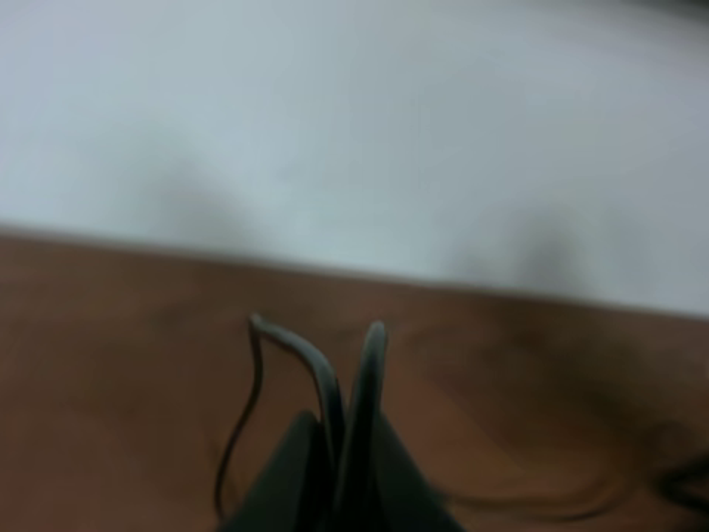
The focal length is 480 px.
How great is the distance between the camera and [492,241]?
603mm

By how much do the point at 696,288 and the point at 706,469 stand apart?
1.601 ft

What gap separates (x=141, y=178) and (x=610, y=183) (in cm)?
50.6

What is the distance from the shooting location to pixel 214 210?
1.753 ft

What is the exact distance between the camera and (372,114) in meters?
0.447

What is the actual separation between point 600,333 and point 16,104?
0.742 meters

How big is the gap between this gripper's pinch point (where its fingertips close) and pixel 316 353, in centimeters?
45.5

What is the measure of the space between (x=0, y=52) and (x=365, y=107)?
306 millimetres

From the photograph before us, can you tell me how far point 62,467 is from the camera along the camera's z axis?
16.05 inches

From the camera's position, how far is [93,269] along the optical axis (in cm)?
52.8

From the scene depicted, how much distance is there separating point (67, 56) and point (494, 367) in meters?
0.550

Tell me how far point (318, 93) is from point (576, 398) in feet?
1.573

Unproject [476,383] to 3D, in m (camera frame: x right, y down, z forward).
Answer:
(0.145, 0.140, 0.578)

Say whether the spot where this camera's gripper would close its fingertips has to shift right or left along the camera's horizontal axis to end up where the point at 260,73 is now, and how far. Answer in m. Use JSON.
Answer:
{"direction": "left", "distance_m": 0.077}

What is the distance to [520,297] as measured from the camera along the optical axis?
0.684m

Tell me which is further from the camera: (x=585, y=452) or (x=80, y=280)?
(x=585, y=452)

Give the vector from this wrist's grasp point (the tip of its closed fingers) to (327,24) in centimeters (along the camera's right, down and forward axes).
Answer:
(-1.8, -22.5, 28.4)

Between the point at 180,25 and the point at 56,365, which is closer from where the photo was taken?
the point at 180,25

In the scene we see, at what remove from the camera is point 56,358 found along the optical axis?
18.11 inches

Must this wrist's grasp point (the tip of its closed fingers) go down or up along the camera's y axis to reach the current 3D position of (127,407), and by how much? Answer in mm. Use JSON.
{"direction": "down", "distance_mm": 102}

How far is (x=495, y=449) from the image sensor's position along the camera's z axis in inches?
20.99

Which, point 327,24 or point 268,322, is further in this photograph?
point 268,322

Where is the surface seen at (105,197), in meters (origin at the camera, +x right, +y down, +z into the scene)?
(-0.270, -0.074, 0.510)

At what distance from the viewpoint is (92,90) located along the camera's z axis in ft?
1.348

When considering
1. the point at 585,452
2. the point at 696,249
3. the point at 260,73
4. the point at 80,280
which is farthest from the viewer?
the point at 696,249

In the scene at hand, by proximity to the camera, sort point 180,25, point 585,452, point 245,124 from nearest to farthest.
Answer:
point 180,25
point 245,124
point 585,452

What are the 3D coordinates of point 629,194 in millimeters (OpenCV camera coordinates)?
(311, -81, 549)
